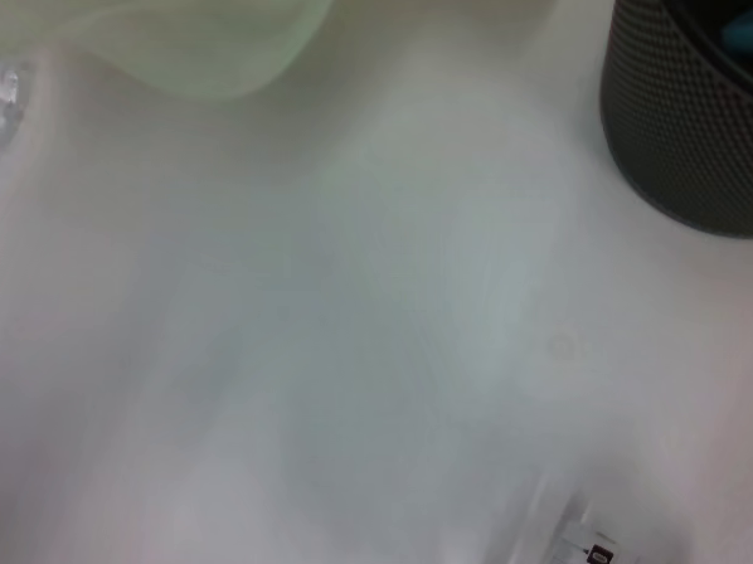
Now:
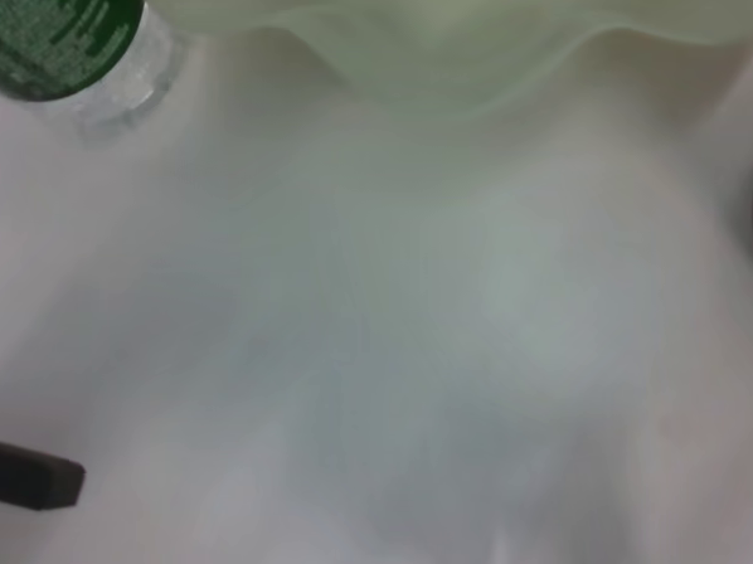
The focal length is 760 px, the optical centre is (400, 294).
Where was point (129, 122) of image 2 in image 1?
out of view
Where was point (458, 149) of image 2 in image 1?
[307, 115]
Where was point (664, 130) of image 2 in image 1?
[502, 53]
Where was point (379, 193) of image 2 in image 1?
[239, 175]
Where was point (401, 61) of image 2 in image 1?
[234, 38]
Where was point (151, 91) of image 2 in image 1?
[3, 121]
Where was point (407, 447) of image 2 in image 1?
[311, 420]
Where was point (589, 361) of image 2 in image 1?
[470, 301]
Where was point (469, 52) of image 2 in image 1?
[298, 15]
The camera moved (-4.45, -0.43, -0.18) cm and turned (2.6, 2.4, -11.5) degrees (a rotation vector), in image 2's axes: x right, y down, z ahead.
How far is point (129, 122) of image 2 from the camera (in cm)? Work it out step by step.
In image 1: out of view, so can't triangulate
Depth by eye ≈ 24.7 cm
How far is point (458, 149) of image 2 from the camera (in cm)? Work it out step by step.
In image 1: (307, 115)
Lens distortion: small
Without the rotation = (307, 115) rotated by (-2.6, -2.4, 11.5) degrees = (310, 132)
Shift in x = 310 - 458 = -148 px
Pixels from centre = 310 - 400 = -90 px
Depth = (focal length × move right - pixels from centre × move ahead) / shift = (760 × (-4.45) - (-90) × (-0.18)) / (-148) = (-3382 - 16.2) / (-148) = -3398.2 / (-148) = 23.0 cm
